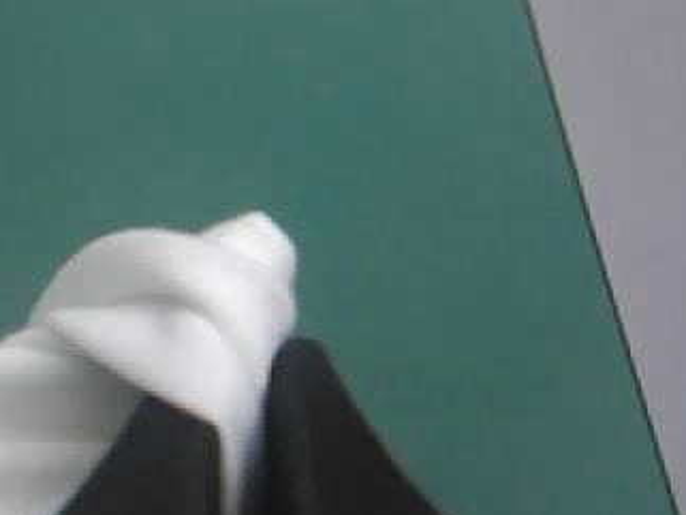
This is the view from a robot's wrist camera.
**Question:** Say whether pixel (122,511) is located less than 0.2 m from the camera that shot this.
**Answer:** Yes

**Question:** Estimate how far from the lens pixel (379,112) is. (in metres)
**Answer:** 0.600

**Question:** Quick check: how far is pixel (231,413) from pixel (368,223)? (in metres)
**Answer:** 0.469

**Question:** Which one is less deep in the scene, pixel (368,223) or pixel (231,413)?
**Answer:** pixel (231,413)

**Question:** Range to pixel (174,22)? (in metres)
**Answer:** 0.591

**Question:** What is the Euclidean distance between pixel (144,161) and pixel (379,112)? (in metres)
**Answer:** 0.138

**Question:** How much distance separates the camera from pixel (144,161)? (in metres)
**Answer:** 0.555

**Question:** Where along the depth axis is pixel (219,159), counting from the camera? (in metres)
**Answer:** 0.566

